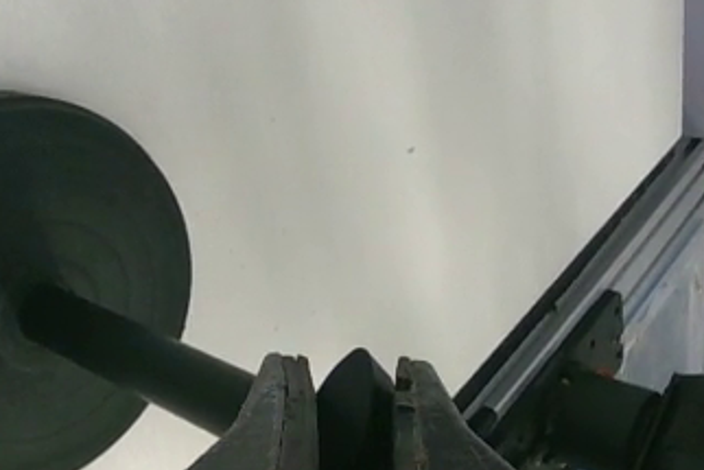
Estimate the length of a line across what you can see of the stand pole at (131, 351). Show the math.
Actual size ~ 1.5 cm
Opposite edges: (117, 383), (143, 325)
Apparent size = sqrt((143 - 117)**2 + (383 - 325)**2) = 64 px
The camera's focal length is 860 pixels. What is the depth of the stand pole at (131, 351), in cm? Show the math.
Distance from the camera = focal length * actual size / apparent size = 860 * 1.5 / 64 = 20.2 cm
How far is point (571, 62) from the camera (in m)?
0.49
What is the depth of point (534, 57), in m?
0.46
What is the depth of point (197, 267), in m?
0.30
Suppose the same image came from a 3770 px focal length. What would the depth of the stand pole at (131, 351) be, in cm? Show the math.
Distance from the camera = focal length * actual size / apparent size = 3770 * 1.5 / 64 = 88.4 cm
